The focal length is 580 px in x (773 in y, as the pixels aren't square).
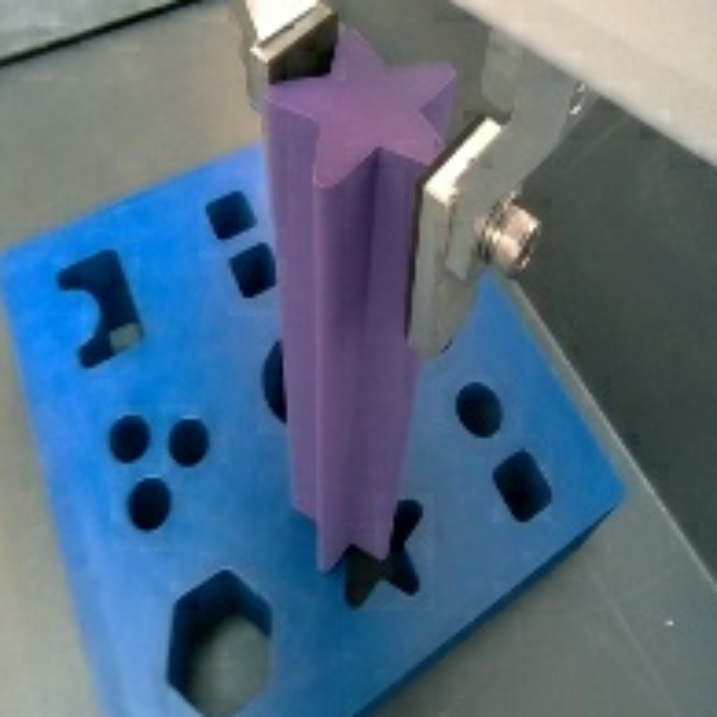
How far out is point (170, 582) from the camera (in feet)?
0.745

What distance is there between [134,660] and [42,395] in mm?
104

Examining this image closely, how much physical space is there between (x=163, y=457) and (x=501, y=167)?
19.0 cm

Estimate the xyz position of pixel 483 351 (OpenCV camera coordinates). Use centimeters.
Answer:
(6.3, -0.3, 29.2)

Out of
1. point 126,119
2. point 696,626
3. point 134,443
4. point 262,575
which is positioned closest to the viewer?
point 262,575

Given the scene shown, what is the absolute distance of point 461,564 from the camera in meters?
0.245

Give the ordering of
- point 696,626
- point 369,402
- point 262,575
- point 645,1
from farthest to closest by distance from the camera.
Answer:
point 696,626
point 262,575
point 369,402
point 645,1

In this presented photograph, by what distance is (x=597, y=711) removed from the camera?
27.2 centimetres

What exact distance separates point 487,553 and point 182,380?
0.150 m

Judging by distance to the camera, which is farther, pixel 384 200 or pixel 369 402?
pixel 369 402

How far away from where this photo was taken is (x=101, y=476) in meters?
0.242

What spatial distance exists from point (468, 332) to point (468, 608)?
0.106 m

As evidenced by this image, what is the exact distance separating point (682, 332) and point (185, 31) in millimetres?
391

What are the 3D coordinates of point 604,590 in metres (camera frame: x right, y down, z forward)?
(0.127, 0.090, 0.298)

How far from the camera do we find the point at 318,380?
0.154 m

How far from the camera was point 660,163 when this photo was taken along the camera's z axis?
11.52 inches

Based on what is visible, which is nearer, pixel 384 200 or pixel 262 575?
pixel 384 200

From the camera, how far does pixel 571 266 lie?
1.133 feet

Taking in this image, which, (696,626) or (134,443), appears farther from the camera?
(696,626)

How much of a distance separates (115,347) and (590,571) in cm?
27.7

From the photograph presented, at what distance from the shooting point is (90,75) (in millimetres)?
423

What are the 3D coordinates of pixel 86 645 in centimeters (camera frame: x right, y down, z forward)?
(-10.4, 8.3, 21.3)

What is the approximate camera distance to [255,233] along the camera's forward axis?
314 millimetres
